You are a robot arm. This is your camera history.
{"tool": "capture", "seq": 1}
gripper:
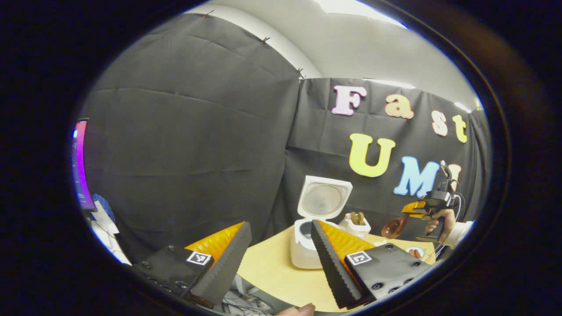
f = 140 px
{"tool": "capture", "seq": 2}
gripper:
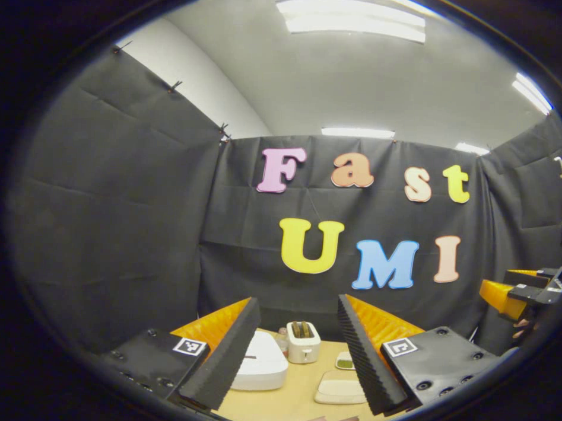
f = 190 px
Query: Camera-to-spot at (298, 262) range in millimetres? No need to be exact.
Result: 916 millimeters.
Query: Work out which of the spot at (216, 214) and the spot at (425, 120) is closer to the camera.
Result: The spot at (216, 214).
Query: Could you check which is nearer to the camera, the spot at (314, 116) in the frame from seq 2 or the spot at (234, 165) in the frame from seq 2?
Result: The spot at (234, 165) in the frame from seq 2.
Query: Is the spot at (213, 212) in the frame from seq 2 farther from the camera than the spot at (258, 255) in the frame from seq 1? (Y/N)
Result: Y.
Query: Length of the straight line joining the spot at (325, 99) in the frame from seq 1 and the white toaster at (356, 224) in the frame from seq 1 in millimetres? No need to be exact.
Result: 1273 millimeters.
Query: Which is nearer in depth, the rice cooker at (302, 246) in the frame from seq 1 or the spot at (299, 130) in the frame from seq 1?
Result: The rice cooker at (302, 246) in the frame from seq 1.
